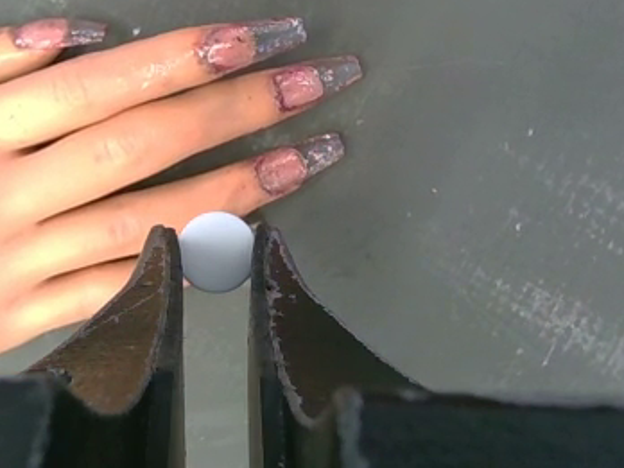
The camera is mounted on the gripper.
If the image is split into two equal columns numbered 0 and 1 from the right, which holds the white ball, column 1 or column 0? column 1
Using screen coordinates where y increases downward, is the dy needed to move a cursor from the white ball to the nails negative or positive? negative
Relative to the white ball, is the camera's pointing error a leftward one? no
